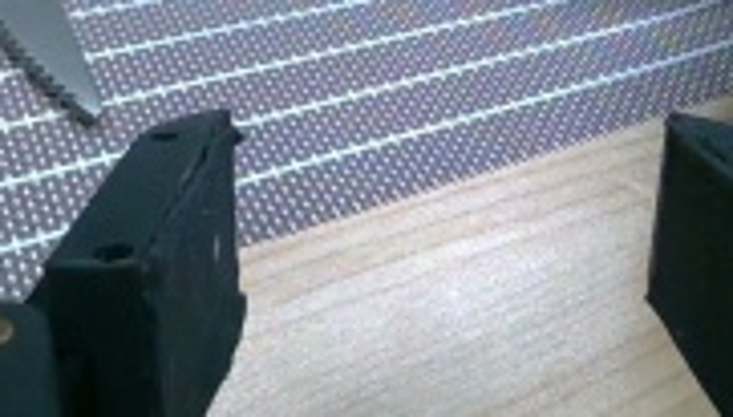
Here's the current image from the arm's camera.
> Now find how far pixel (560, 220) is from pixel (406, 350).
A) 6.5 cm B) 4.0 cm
B
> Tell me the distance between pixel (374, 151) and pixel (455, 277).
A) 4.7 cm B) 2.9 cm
B
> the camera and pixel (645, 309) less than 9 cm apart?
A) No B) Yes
A
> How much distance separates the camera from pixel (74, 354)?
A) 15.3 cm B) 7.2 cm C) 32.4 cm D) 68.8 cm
B
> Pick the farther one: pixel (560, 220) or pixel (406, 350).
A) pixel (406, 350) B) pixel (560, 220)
B
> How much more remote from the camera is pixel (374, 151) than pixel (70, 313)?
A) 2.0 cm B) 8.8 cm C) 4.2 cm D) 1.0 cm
B
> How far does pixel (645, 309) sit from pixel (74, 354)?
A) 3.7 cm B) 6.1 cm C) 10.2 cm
C
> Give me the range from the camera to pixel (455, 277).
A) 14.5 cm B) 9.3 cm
A
